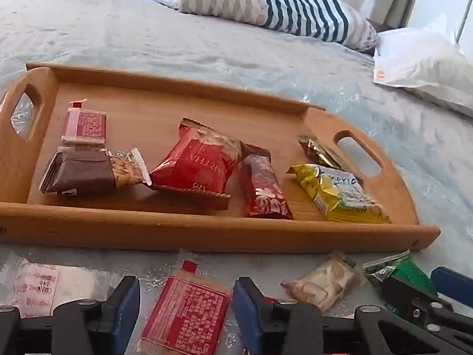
Which direction, right or left, should a viewer glance to move from the beige cookie packet at pixel <323, 282> over to the white-and-pink packet at pixel <46, 285> in this picture?
(A) right
(B) left
(B) left
To make the white-and-pink packet at pixel <46, 285>'s bounding box enclose the red biscuit packet at pixel <185, 323> as well, do you extend it on the left or right side?
(A) left
(B) right
(B) right
Should a gripper that must stay clear of the red biscuit packet at pixel <185, 323> avoid moving right from the beige cookie packet at pixel <323, 282>, as seen by the camera?
(A) yes
(B) no
(B) no
